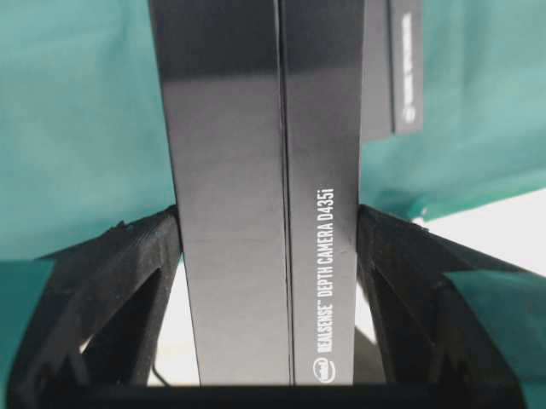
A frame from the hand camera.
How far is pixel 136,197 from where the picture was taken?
47.4 centimeters

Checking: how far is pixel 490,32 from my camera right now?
43.2 centimeters

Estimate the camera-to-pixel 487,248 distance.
55.9 centimeters

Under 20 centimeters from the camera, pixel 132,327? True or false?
true

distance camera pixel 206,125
14.4 centimeters

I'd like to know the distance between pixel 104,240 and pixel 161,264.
2.2 centimeters

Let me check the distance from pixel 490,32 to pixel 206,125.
36.7 centimeters

